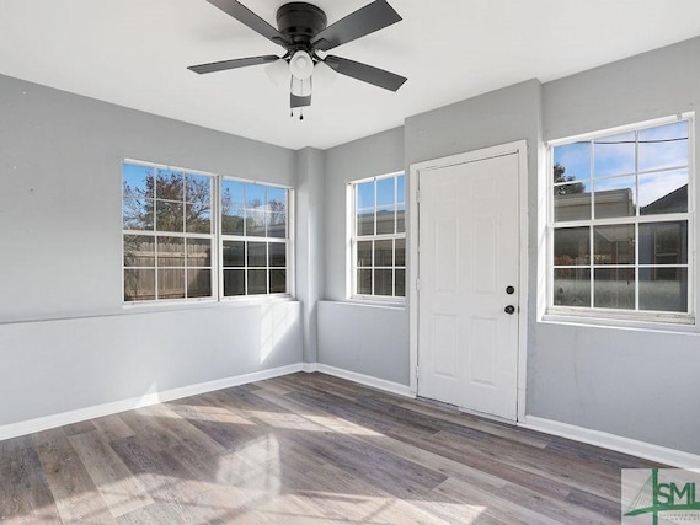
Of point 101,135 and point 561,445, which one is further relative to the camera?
point 101,135

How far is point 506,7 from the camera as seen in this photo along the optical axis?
7.67 feet

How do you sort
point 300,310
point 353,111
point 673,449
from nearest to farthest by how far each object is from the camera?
point 673,449
point 353,111
point 300,310

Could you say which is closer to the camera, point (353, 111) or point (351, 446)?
point (351, 446)

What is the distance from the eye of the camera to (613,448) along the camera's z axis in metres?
2.82

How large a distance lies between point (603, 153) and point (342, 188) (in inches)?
112

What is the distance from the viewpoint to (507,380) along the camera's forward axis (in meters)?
3.36

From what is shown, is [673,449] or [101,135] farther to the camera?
[101,135]

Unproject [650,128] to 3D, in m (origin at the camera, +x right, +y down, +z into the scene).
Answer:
(2.18, -0.97, 2.88)

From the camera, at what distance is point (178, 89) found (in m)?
3.46

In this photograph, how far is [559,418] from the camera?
3.08 metres

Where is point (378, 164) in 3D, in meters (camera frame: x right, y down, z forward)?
(0.33, -1.14, 4.66)

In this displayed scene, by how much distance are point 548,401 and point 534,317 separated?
66 cm

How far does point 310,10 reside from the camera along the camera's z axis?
7.54 feet

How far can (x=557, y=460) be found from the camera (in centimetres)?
269

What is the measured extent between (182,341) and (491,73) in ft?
12.3

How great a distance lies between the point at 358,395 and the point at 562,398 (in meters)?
1.91

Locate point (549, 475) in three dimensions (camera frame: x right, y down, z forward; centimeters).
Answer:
(125, 134, 251)

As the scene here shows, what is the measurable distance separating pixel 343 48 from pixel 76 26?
1678mm

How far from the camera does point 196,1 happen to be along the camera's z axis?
232 cm

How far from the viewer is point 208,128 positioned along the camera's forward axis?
4.44 m

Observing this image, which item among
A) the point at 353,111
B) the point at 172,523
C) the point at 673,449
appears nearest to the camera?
the point at 172,523

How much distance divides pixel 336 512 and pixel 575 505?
51.5 inches
